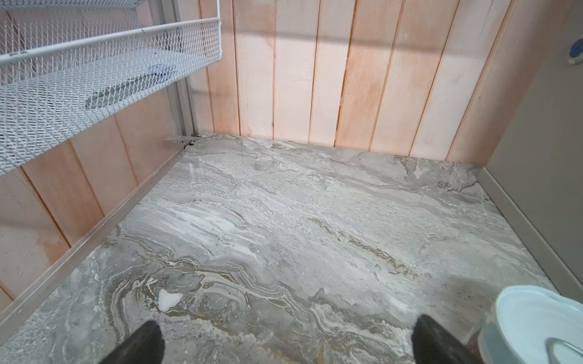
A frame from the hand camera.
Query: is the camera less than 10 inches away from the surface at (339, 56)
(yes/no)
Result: No
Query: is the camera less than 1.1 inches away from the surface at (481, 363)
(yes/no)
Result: No
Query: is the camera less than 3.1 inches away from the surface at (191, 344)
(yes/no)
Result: No
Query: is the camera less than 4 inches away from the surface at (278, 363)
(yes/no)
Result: No
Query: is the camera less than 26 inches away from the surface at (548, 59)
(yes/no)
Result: Yes
